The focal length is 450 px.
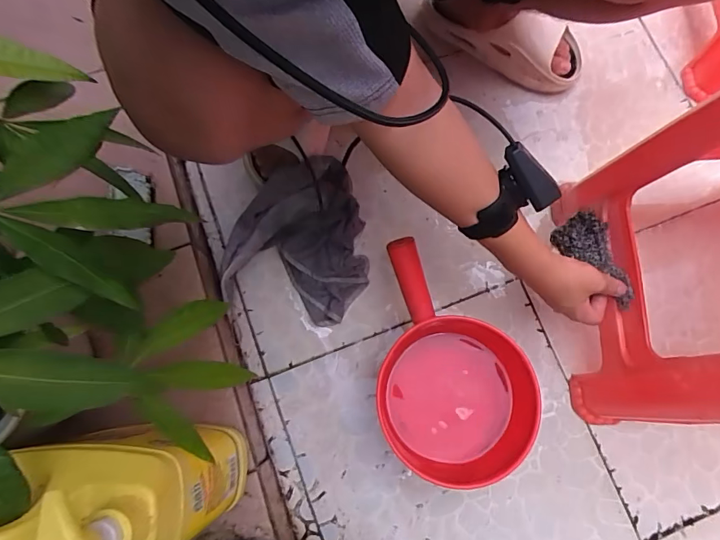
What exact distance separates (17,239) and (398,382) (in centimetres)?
48.8

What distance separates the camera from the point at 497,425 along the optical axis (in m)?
0.665

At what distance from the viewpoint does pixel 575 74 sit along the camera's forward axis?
0.705 metres

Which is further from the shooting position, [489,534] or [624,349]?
[489,534]

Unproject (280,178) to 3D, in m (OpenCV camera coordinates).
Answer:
(-0.113, -0.134, 0.670)

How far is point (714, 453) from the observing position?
592 millimetres

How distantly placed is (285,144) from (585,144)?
1.555 ft

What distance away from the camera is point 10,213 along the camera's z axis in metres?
0.319

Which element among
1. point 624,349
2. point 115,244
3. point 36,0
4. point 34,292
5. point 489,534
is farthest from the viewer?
point 36,0

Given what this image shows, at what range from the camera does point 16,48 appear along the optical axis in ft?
1.200

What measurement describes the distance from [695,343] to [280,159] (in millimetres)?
674

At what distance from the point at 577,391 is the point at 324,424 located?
358mm

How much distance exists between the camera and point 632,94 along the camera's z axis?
71.6 cm

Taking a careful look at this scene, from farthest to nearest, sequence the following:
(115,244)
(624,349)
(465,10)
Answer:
(465,10), (624,349), (115,244)

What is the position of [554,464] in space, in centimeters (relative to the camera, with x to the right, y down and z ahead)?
(27.1, 27.0, 60.3)

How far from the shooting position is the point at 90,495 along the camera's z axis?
0.330 m

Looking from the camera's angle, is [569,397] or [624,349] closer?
[624,349]

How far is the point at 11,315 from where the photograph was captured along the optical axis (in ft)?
1.032

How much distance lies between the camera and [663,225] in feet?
2.171

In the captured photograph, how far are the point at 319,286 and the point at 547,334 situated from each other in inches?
13.48

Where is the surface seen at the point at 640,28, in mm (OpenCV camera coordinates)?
(484, -417, 736)

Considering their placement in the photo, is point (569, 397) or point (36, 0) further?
point (36, 0)

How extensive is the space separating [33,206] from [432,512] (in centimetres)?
56.0
